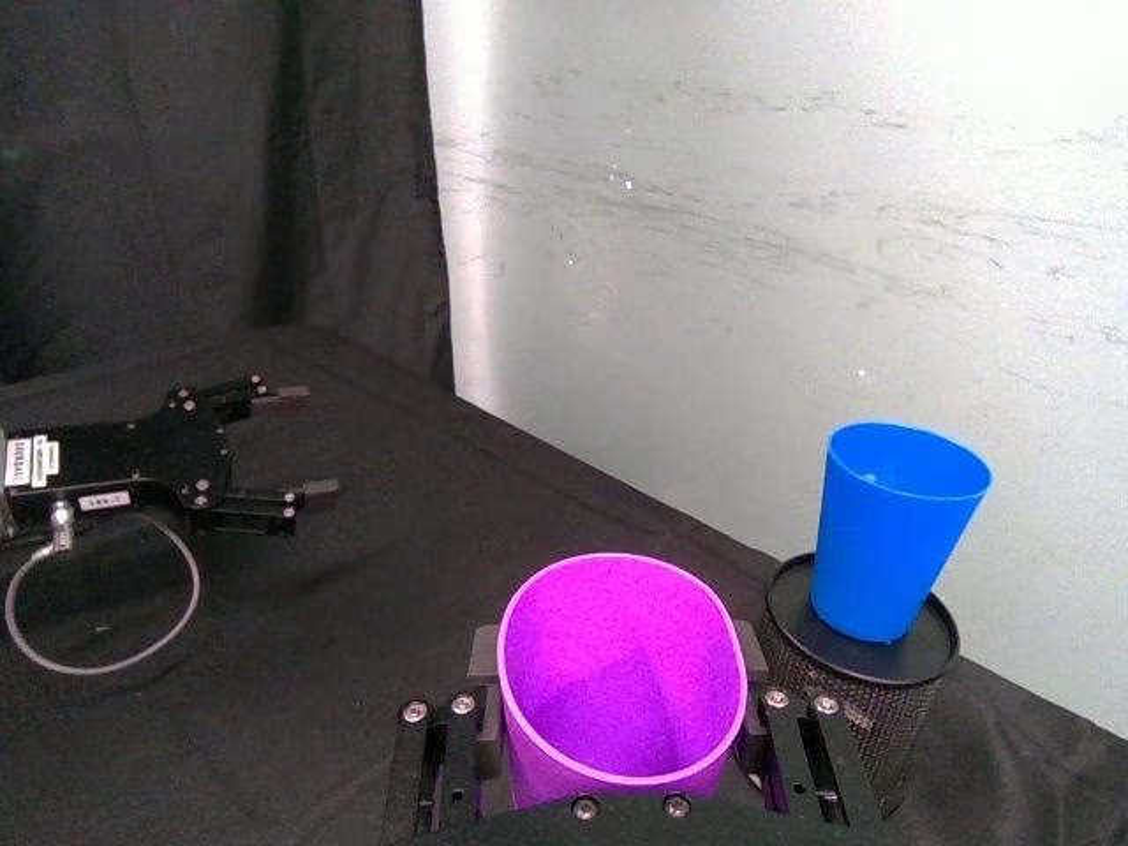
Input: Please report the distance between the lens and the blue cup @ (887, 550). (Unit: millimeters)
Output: around 274 millimeters
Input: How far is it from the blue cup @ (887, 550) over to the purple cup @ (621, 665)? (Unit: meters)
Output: around 0.155 meters
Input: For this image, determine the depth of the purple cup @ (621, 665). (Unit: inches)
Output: around 6.7 inches
